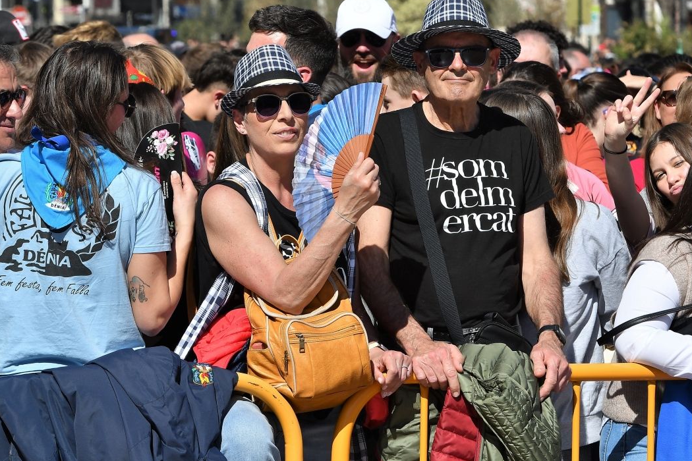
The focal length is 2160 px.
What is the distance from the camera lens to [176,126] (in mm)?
8336

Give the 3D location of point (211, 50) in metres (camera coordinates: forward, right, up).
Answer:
(20.07, -1.25, 1.68)

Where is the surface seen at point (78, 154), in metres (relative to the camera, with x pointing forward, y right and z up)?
(7.06, -0.87, 0.25)

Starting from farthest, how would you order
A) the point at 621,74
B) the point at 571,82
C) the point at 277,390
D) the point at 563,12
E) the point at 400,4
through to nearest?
the point at 563,12 > the point at 400,4 > the point at 621,74 > the point at 571,82 > the point at 277,390

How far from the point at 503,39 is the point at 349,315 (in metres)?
1.59

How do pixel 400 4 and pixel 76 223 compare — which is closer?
pixel 76 223

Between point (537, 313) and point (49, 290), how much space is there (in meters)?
1.83

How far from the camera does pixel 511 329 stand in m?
7.55

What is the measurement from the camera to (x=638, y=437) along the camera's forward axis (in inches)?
304

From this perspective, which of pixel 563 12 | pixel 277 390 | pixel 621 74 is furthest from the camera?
pixel 563 12

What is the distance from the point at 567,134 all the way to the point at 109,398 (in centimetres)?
548

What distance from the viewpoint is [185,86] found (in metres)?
12.2

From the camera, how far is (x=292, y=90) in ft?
24.8

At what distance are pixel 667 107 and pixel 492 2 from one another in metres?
46.0

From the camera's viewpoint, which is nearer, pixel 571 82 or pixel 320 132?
pixel 320 132

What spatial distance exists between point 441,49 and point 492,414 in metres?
1.56

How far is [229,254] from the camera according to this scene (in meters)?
7.13

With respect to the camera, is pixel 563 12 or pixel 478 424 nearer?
pixel 478 424

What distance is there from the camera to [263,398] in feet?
22.8

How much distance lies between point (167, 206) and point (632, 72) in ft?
30.0

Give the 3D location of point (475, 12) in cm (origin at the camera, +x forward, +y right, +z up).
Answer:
(809, 49, 82)

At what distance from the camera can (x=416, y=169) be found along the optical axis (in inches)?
304

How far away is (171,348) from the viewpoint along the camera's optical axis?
26.6 ft
